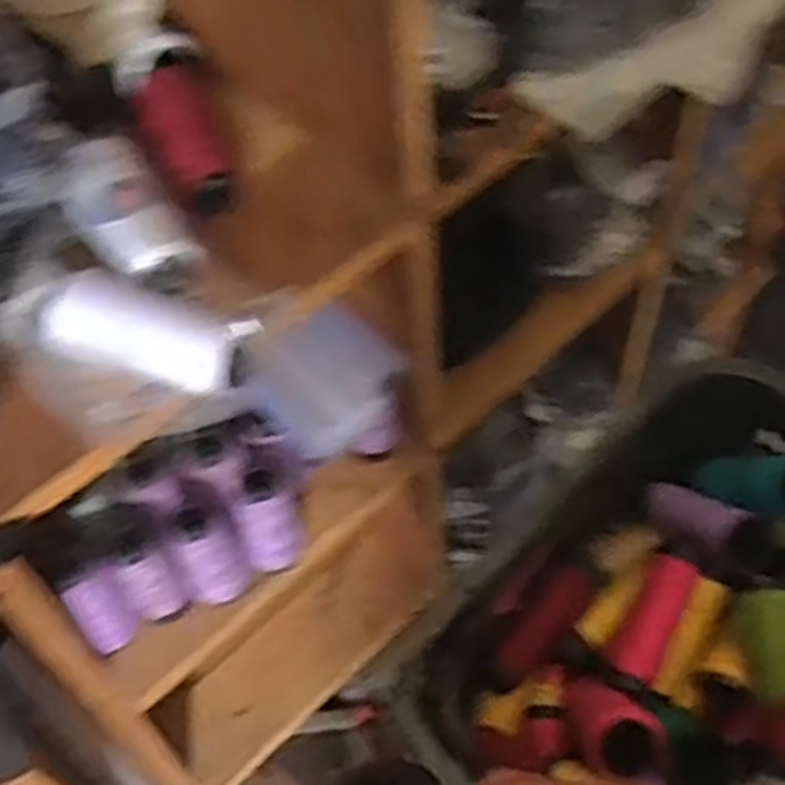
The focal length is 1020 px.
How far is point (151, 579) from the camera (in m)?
0.772
